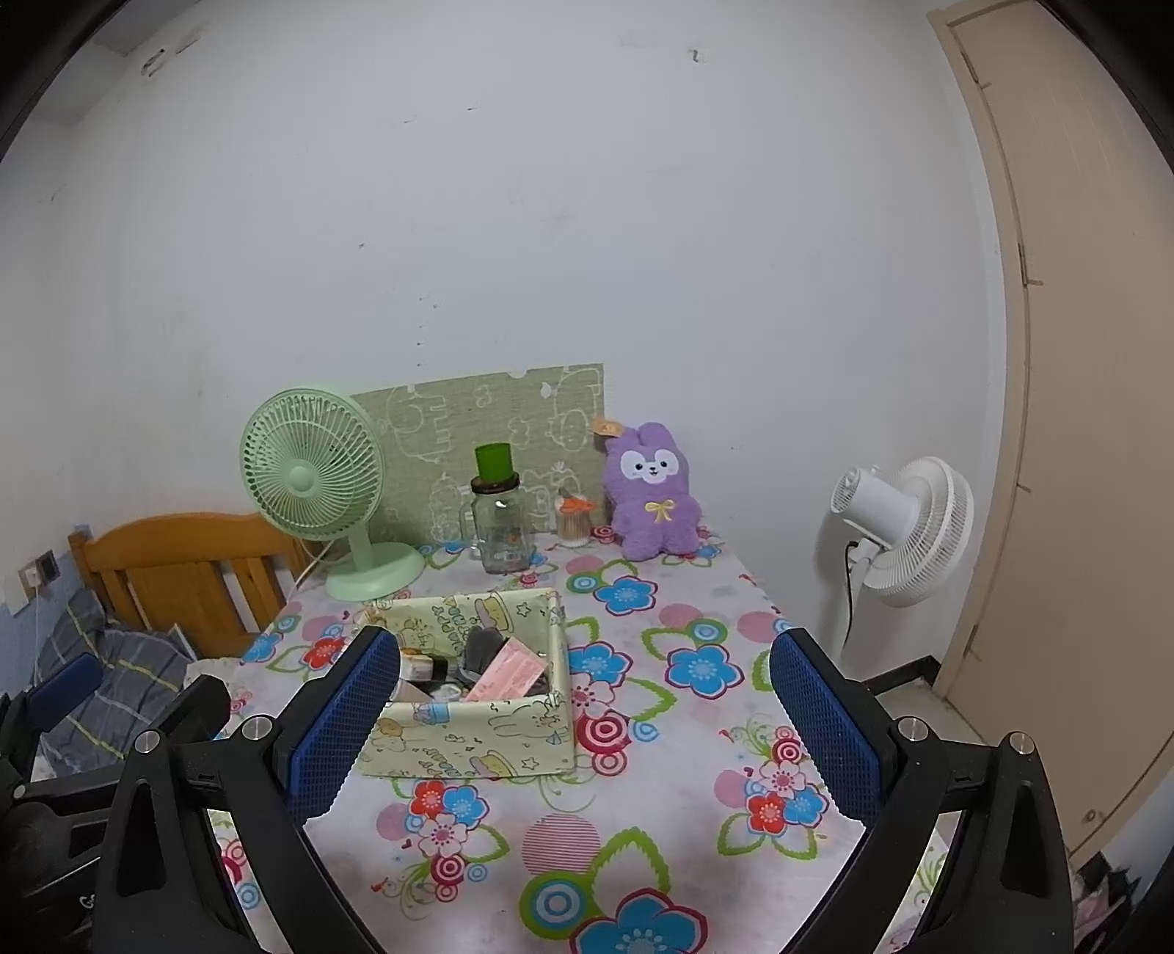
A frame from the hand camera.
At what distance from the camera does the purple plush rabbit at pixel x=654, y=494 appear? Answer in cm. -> roughly 67.1cm
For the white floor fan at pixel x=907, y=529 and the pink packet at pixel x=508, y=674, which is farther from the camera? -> the white floor fan
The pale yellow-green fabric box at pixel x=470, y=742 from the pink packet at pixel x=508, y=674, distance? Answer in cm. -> roughly 7.3cm
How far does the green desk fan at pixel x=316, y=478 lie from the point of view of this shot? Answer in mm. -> roughly 503mm
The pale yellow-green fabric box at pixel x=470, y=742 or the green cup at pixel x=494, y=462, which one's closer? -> the pale yellow-green fabric box
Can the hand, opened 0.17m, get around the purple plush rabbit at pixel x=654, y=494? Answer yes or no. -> yes
